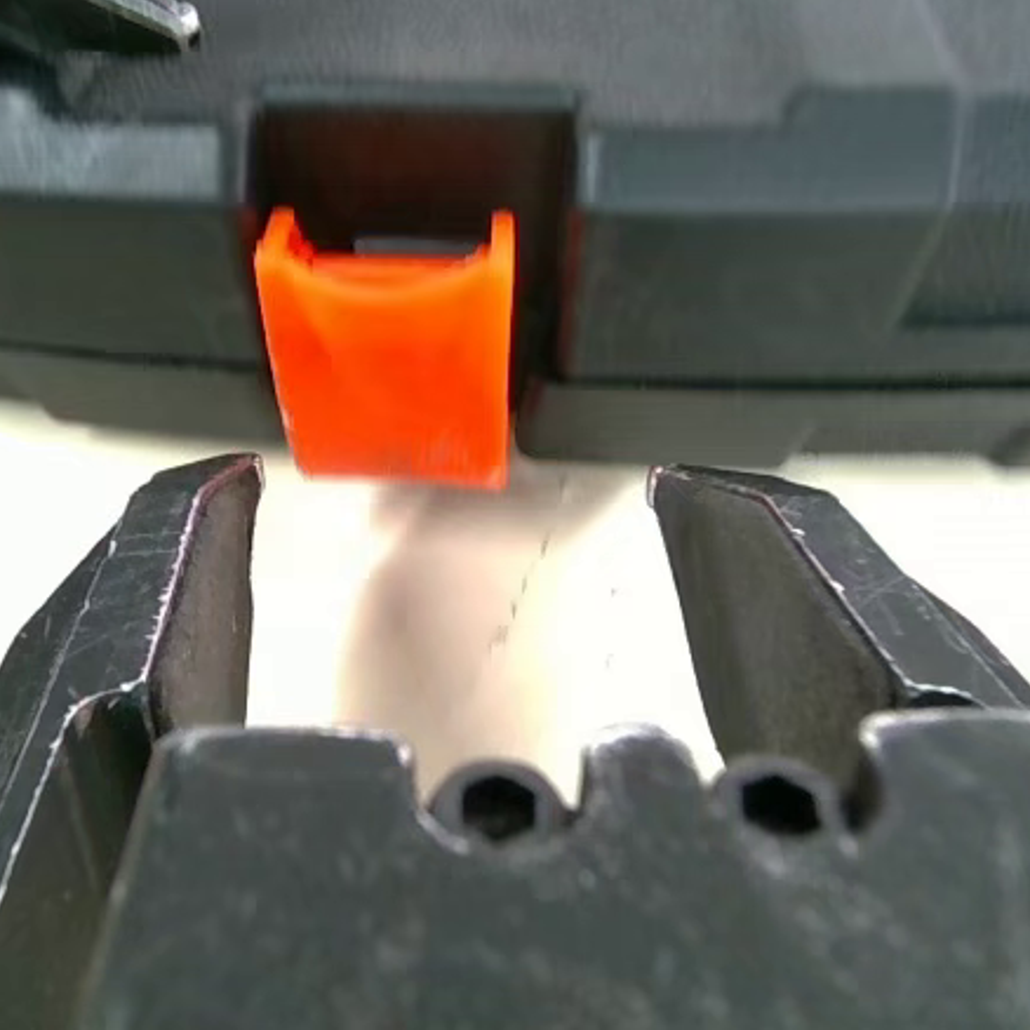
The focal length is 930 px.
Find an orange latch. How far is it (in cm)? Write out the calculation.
Location: (382, 349)
Edge pixels: (267, 346), (512, 350)
Apparent size = √((512 − 267)² + (350 − 346)²) = 245 px
True size ≈ 2.6 cm
Distance = focal length × true size ÷ apparent size = 930 × 2.6 ÷ 245 = 9.9 cm
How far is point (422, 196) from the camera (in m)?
0.10
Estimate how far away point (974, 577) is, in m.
0.13
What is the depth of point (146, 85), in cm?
9.9
